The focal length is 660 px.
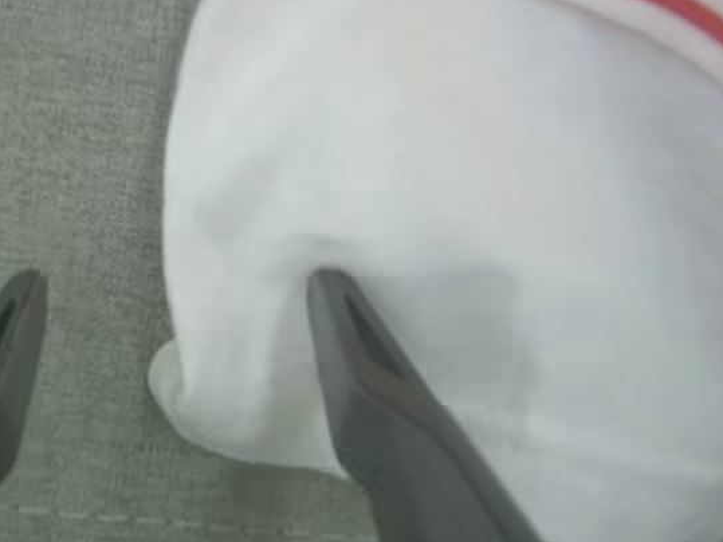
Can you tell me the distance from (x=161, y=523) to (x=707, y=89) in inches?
5.13

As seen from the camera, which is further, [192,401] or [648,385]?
[648,385]

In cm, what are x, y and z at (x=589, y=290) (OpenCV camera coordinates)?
(4.0, 0.4, 13.6)

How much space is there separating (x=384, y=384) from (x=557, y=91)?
84mm

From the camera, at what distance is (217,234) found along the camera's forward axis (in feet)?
0.371

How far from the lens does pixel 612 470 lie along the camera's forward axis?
130mm

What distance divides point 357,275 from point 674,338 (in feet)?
0.189

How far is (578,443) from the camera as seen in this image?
5.05 inches

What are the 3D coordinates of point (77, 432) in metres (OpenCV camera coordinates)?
(-0.045, 0.027, 0.099)

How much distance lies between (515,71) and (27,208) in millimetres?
100

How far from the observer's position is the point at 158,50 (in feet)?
0.394

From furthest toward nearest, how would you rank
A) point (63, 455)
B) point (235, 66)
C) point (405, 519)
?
point (235, 66) → point (63, 455) → point (405, 519)

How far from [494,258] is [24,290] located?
0.084 m

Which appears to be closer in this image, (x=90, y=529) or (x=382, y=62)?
(x=90, y=529)

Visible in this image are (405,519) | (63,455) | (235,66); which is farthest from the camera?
(235,66)

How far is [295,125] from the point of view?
4.94 inches

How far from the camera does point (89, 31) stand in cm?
11.5

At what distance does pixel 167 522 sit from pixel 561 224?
0.092 m

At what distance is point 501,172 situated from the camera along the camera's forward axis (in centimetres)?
13.8

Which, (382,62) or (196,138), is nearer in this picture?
(196,138)

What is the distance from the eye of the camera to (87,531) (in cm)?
9.8

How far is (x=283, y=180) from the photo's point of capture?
0.121m

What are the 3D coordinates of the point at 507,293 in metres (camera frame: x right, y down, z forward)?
(0.025, 0.004, 0.129)
